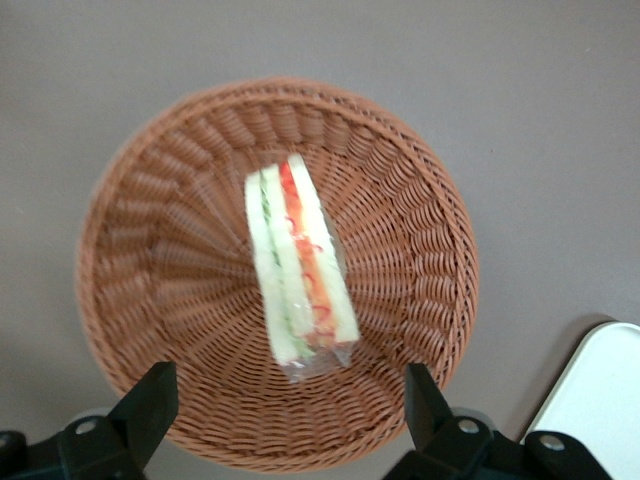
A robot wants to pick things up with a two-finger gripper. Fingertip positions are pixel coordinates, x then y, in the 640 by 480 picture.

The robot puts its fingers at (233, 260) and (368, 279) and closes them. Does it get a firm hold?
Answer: No

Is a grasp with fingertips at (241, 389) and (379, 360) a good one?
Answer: No

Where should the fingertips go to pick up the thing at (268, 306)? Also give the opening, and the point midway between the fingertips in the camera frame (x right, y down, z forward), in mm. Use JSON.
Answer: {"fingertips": [[241, 274], [353, 242]], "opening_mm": 72, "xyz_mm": [-16, 8, 241]}

